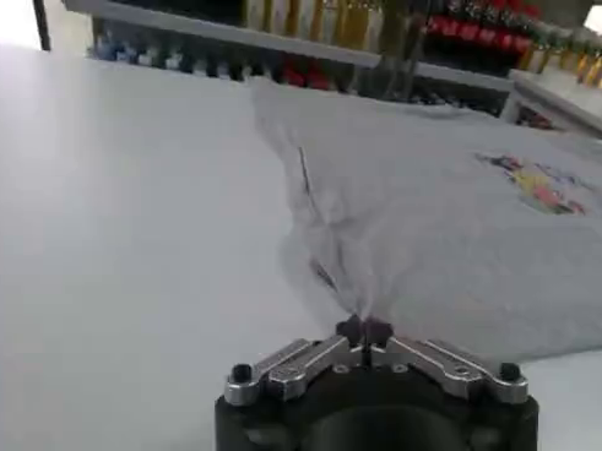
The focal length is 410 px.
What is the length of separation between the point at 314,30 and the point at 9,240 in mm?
1169

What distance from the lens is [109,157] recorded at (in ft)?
1.101

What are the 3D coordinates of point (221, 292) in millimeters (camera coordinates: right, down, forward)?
(-44, 38, 233)

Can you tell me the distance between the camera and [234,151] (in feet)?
1.255

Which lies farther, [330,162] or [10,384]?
[330,162]

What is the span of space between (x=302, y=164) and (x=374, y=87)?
1.085 meters

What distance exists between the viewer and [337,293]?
245mm

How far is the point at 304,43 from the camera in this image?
121.3 centimetres

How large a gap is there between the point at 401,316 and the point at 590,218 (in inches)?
11.74

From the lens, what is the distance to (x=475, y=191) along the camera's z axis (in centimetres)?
39.6

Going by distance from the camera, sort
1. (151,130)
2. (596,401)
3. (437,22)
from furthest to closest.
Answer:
(437,22) → (151,130) → (596,401)

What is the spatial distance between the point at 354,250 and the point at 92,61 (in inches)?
16.81

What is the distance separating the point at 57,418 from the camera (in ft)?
0.540

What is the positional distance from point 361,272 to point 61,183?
0.709 feet

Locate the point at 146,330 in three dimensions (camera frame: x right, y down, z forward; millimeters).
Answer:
(-75, 51, 205)

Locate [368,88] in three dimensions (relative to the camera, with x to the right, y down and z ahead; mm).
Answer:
(237, -475, 1396)

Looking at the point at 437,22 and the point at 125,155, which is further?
the point at 437,22

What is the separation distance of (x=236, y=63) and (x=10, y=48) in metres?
0.991

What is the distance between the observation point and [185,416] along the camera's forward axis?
0.172 m

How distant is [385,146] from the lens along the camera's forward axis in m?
0.451

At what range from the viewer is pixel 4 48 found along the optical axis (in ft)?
1.622

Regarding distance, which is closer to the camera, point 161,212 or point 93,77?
point 161,212

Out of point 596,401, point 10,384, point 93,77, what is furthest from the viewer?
point 93,77
